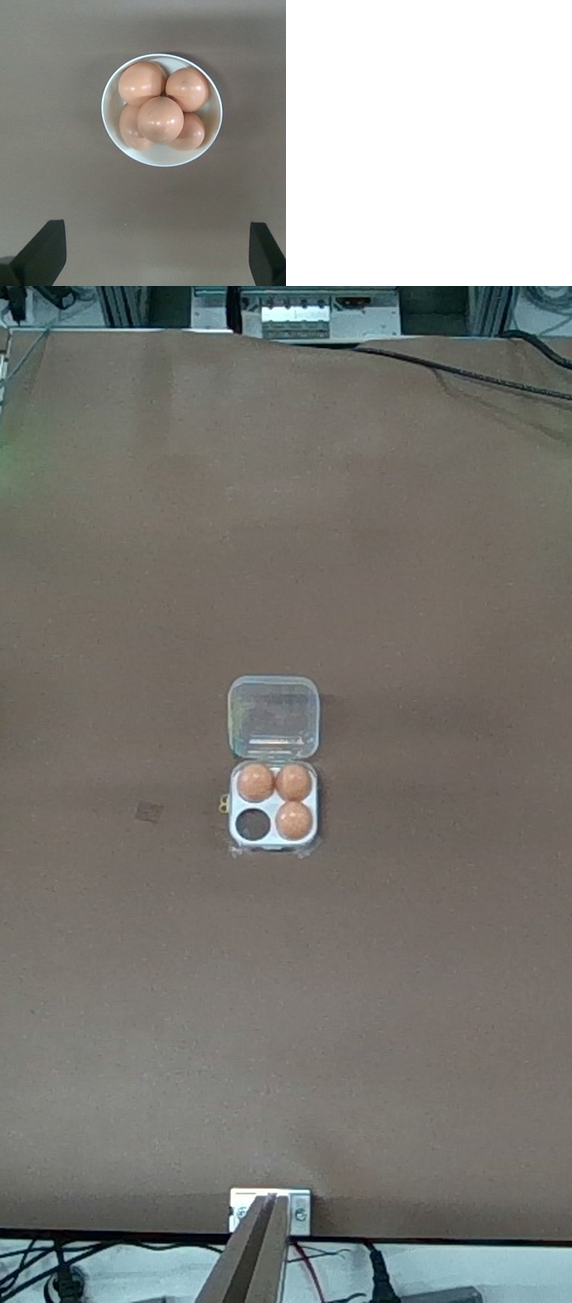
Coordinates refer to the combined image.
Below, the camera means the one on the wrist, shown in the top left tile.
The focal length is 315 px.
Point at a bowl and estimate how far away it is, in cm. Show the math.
Pixel: (112, 94)
Opposite edges: (100, 110), (223, 110)
Apparent size = 223 - 100 = 123 px
Real size: about 12.2 cm
Depth = focal length * real size / apparent size = 315 * 12.2 / 123 = 31.2 cm
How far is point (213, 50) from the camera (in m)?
0.328
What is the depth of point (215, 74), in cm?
33.8
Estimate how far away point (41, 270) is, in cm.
12.3
